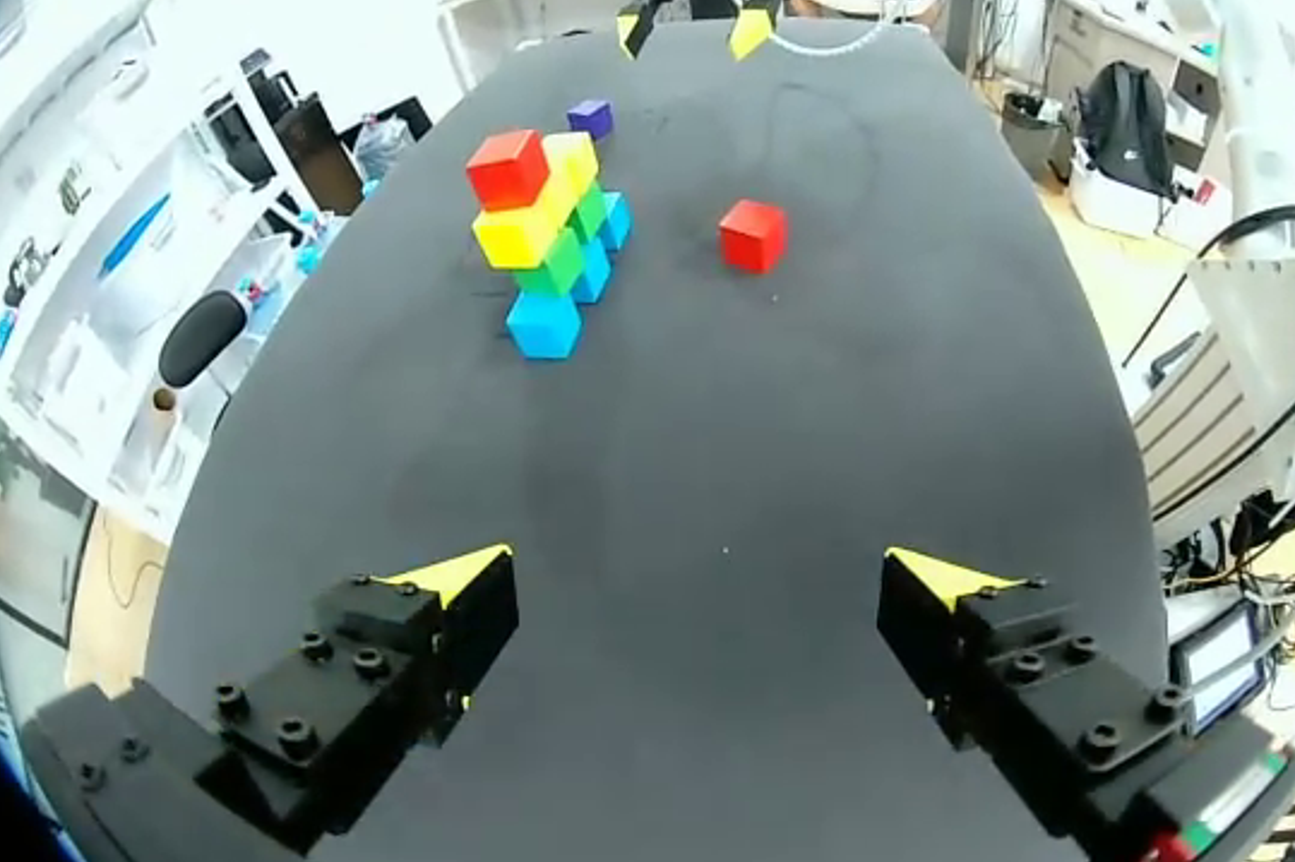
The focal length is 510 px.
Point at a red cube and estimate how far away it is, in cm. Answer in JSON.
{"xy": [755, 229], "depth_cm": 29.7}
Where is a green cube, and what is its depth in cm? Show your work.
Location: (563, 265)
Endpoints: (532, 291), (580, 248)
Apparent size = √((580 - 532)² + (291 - 248)²) = 64 px
Physical size ≈ 3.7 cm
Depth = focal length × physical size / apparent size = 510 × 3.7 / 64 = 29.5 cm
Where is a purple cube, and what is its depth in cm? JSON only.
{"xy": [589, 118], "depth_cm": 43.0}
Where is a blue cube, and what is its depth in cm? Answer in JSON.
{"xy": [541, 322], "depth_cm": 27.0}
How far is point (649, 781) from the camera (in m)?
0.157
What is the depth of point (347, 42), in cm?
167.0
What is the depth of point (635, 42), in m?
0.339
